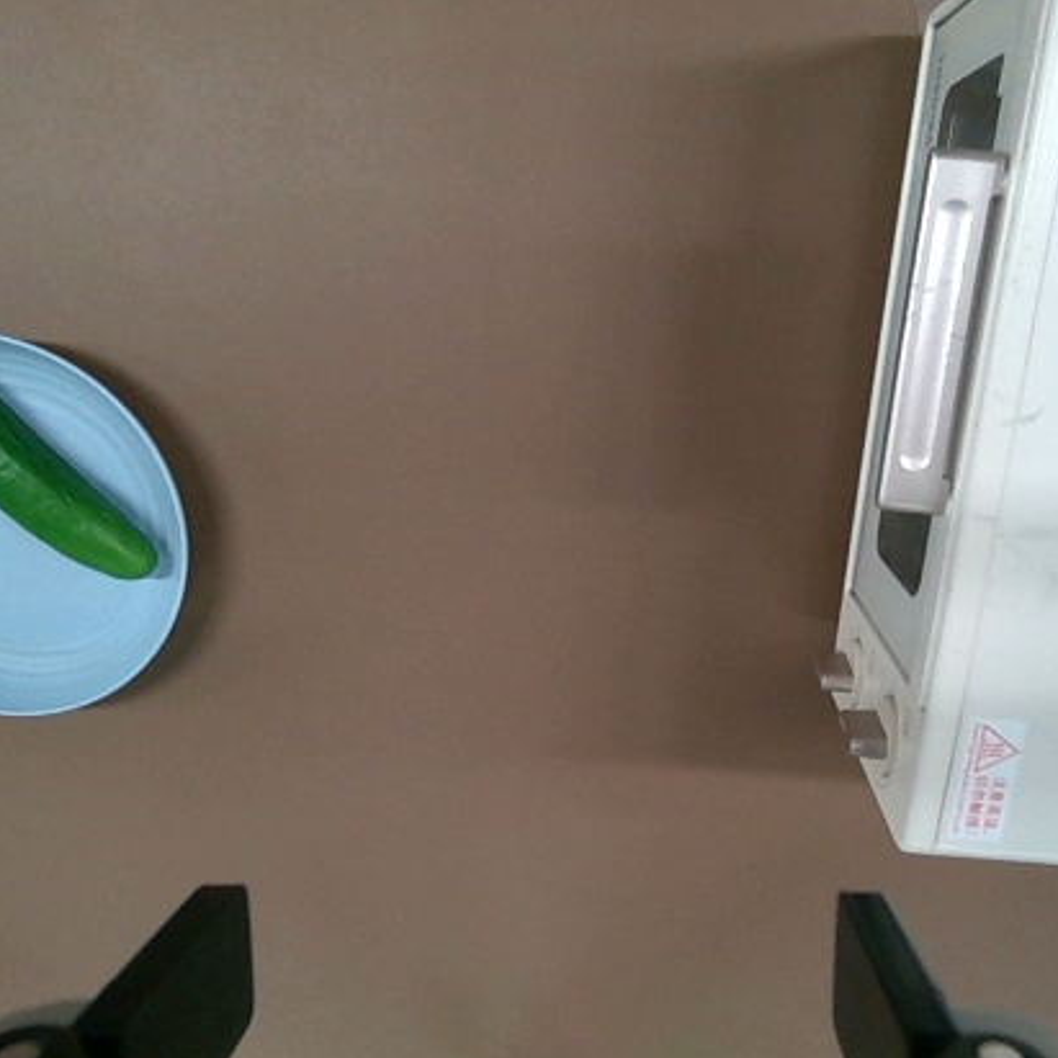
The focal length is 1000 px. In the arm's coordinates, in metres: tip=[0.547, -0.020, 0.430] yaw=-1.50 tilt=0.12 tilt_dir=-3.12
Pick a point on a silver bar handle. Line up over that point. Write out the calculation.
Silver bar handle: at (964, 178)
Going straight down, the gripper lands at: (613, 457)
Offset right in the picture ~ 0.132 m
Offset up in the picture ~ 0.129 m
Picture right, in the arm's axes = (cos(yaw), sin(yaw)) = (cos(-1.50), sin(-1.50)) = (0.071, -0.997)
Picture up, in the arm's axes = (-sin(yaw), cos(yaw)) = (0.997, 0.071)
Move = offset right * picture right + offset up * picture up = 0.132 * (0.071, -0.997) + 0.129 * (0.997, 0.071) = (0.138, -0.122) m
New position = tip + move = (0.547, -0.020) + (0.138, -0.122) = (0.685, -0.142) m
Length of the move = sqrt(0.138**2 + (-0.122)**2) = 0.184 m
Lined up already (within 0.02 m)? 0.184 >= 0.02, so no
